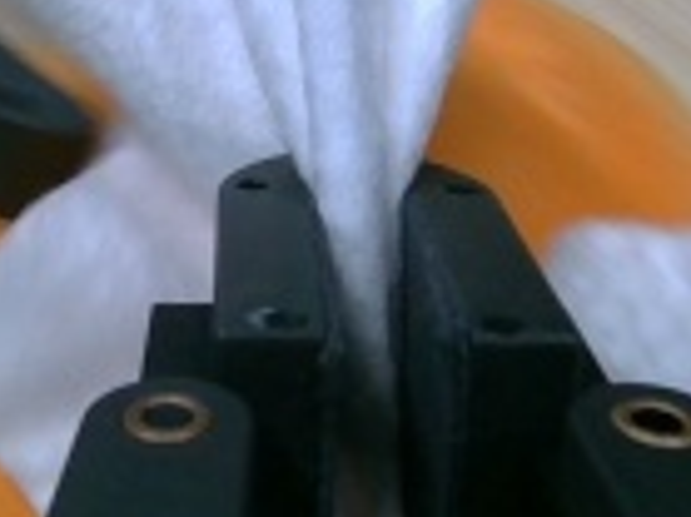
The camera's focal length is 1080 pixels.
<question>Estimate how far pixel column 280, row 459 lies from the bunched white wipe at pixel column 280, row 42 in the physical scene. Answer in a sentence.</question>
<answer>They're about 5 centimeters apart.</answer>
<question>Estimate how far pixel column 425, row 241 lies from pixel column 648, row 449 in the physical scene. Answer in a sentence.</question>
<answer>They're about 3 centimeters apart.</answer>
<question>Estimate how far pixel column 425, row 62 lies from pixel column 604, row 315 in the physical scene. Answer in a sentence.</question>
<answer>They're about 3 centimeters apart.</answer>
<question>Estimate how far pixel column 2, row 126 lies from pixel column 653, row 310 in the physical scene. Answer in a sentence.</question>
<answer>They're about 7 centimeters apart.</answer>
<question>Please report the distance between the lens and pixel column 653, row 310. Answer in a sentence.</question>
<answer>I'd estimate 11 centimeters.</answer>
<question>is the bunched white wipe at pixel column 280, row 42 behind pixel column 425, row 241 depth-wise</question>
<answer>yes</answer>
